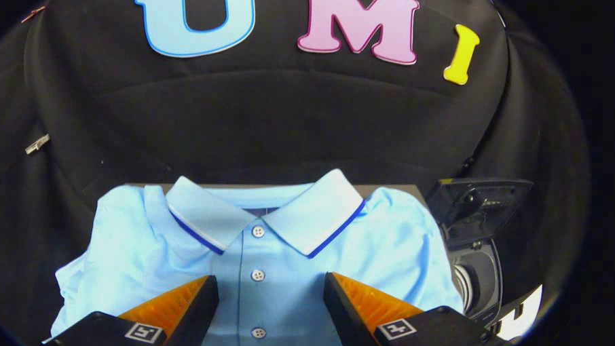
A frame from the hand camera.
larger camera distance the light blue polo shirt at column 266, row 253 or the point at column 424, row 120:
the point at column 424, row 120
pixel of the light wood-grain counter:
not in view
